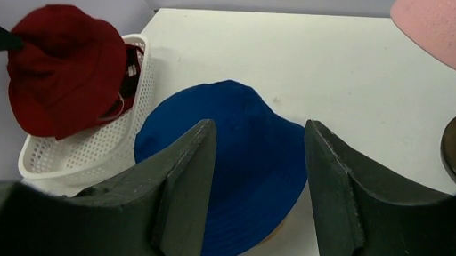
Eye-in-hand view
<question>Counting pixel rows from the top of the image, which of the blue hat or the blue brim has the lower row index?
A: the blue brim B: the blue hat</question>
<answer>B</answer>
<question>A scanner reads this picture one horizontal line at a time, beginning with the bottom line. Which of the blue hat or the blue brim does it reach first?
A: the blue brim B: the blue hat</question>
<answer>A</answer>
